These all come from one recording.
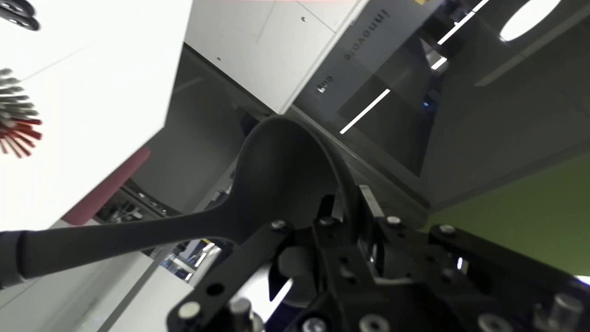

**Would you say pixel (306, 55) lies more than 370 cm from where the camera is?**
no

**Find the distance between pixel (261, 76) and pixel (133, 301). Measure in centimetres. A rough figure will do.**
185

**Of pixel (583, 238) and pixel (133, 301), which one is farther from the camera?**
pixel (133, 301)

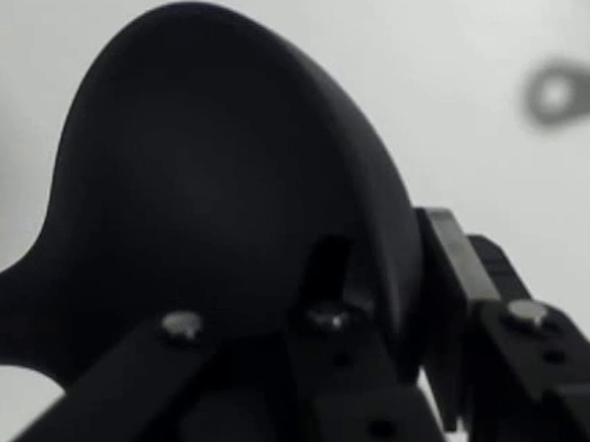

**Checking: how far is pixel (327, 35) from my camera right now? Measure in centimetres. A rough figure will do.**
30

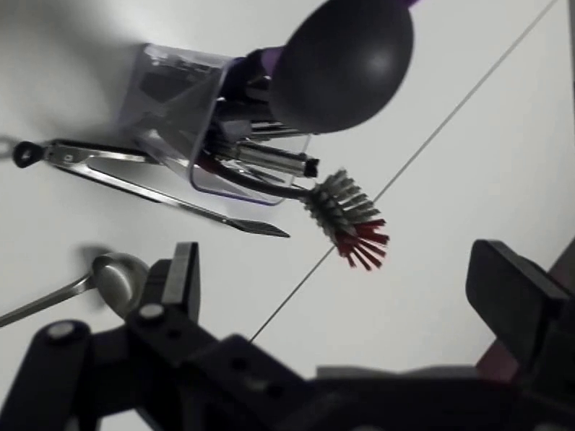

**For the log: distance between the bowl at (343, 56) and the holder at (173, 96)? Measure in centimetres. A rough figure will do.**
23

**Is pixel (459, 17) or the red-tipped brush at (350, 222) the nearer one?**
red-tipped brush at (350, 222)

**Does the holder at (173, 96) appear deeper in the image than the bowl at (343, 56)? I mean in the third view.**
yes

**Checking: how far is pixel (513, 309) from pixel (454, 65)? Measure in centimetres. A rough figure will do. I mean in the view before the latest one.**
19

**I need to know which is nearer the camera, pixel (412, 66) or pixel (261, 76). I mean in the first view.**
pixel (261, 76)

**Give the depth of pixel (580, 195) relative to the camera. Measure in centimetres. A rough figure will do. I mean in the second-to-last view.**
34

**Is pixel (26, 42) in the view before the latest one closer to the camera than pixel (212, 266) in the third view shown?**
yes

